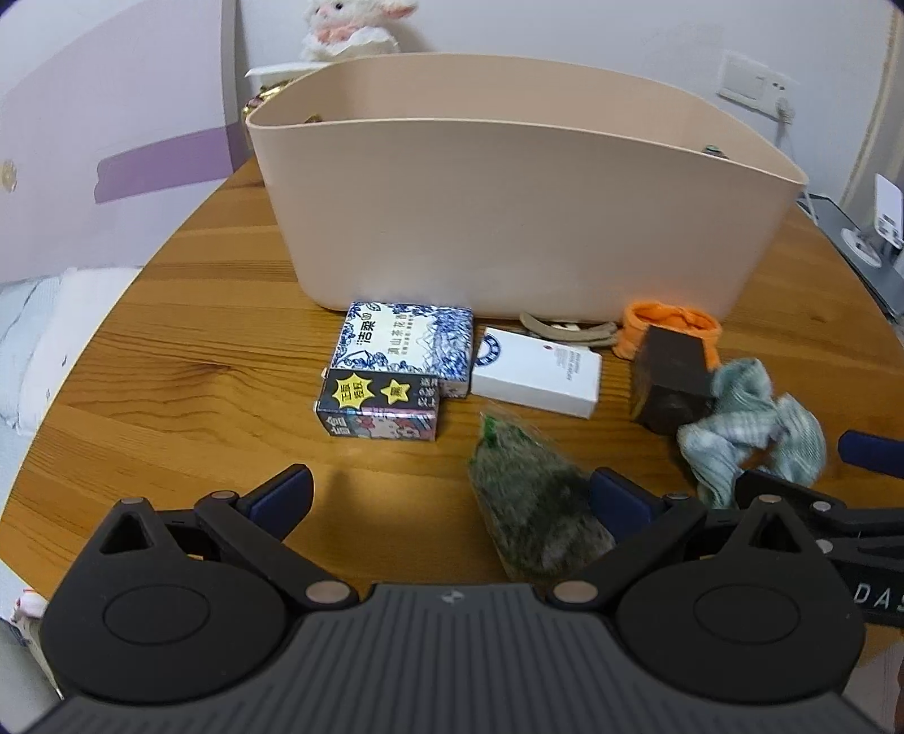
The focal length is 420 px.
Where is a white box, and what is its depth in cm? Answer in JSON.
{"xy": [525, 370], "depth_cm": 19.8}
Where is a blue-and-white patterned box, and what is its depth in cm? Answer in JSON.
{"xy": [384, 337], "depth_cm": 19.9}
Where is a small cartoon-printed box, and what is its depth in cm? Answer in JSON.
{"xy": [362, 403], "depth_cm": 17.4}
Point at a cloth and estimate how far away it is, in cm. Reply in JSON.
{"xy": [745, 422], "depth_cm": 15.1}
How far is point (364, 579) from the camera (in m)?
0.149
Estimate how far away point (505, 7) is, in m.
0.449
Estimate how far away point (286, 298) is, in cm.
25.2
